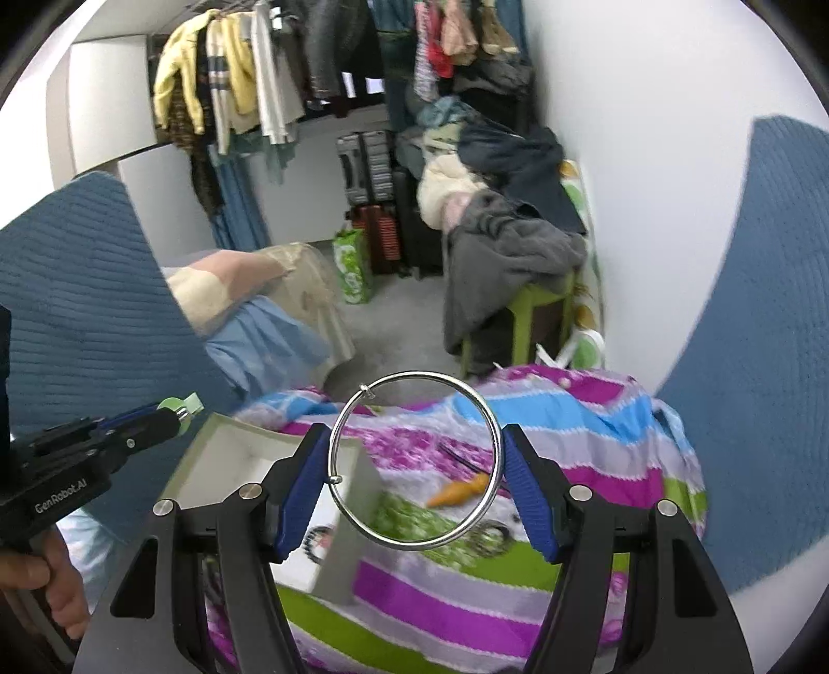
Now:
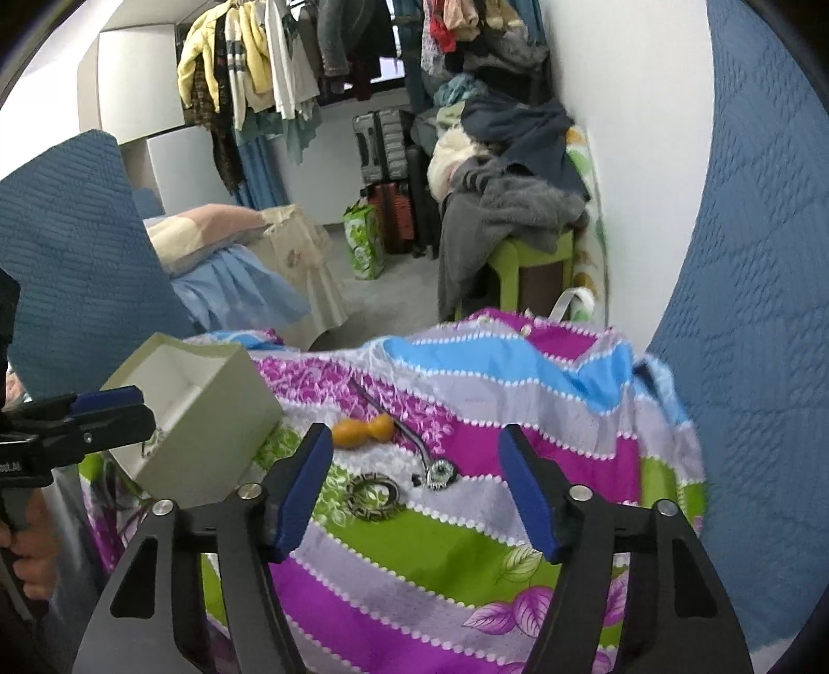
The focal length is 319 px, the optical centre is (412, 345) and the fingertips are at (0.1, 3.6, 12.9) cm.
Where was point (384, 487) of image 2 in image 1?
[496, 529]
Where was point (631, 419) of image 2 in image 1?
[655, 453]
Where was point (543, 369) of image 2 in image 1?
[586, 418]
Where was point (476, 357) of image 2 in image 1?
[535, 412]
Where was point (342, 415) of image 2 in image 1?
[445, 478]
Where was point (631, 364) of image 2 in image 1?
[651, 411]
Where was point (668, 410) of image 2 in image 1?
[679, 444]
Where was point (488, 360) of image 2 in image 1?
[544, 414]
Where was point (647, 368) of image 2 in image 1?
[663, 415]
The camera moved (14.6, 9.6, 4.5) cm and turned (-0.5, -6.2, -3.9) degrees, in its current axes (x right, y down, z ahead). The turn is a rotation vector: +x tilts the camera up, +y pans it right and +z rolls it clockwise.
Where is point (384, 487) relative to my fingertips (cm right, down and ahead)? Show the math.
Same point in image 1: (496, 529)
Lens distortion: too large to triangulate
Depth ~ 27.5 cm
Right of the camera ~ -2.6 cm
Down from the camera ~ 13.1 cm
Offset = (right, down, depth) - fingertips = (-2.6, 13.1, 27.5) - (0.1, 3.6, 12.9) = (-2.7, 9.5, 14.6) cm
Between the fingers? no
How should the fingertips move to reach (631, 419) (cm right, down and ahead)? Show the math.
Same point in image 1: (655, 453)
Lens distortion: too large to triangulate
Depth ~ 23.2 cm
Right of the camera ~ 19.8 cm
Down from the camera ~ 6.7 cm
Offset = (right, down, depth) - fingertips = (19.8, 6.7, 23.2) - (0.1, 3.6, 12.9) = (19.7, 3.1, 10.3) cm
Between the fingers? no
